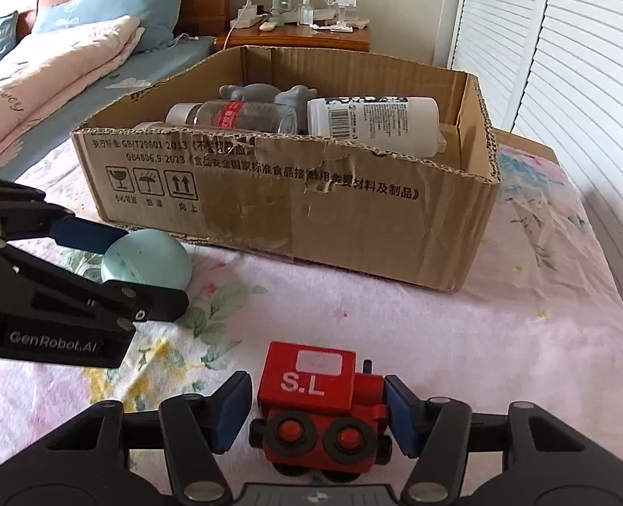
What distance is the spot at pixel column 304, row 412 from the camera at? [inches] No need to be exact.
5 in

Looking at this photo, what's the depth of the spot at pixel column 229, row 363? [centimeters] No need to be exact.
18 cm

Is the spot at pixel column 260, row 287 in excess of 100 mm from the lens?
yes

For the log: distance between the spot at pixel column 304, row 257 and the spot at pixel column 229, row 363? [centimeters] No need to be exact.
8 cm

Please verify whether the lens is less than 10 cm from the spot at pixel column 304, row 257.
no

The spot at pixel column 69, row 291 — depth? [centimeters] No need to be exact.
13 cm

